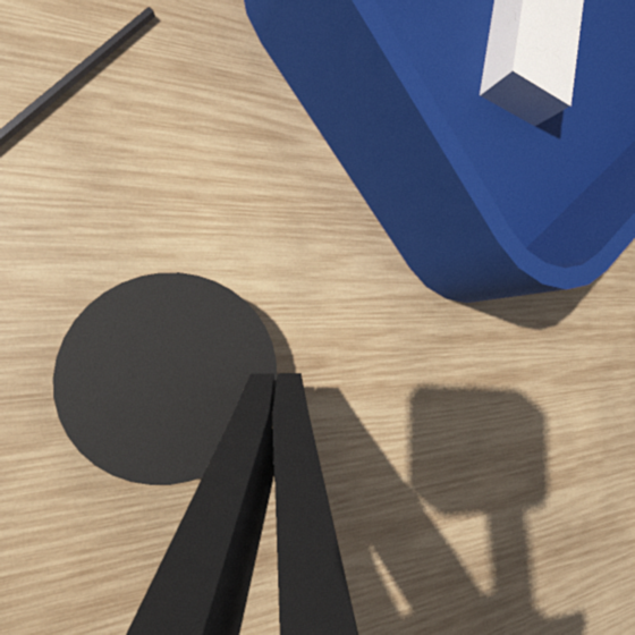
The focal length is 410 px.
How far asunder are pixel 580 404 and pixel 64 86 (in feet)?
0.73

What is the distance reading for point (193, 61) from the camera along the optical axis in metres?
0.13

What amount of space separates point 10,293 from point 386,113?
11.1 cm

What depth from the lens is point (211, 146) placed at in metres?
0.13

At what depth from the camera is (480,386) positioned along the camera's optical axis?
0.537 ft

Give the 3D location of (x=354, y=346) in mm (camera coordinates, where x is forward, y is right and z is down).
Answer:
(144, 13, 10)

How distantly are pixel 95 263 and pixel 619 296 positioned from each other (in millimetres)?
223

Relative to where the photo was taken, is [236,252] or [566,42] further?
[566,42]

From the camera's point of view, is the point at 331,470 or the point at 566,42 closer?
the point at 331,470

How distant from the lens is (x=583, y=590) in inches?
6.99

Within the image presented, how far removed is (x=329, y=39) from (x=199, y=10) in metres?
0.05

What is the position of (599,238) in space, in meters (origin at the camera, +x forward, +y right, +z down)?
(0.139, 0.095, -0.026)

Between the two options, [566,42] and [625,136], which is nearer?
[566,42]

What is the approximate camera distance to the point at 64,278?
112 mm

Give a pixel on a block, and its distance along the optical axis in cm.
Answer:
(532, 57), 15.8 cm

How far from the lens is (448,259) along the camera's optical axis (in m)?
0.14

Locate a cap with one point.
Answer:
(158,374)

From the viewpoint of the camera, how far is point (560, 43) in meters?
0.17

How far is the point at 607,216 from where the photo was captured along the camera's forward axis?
151 millimetres
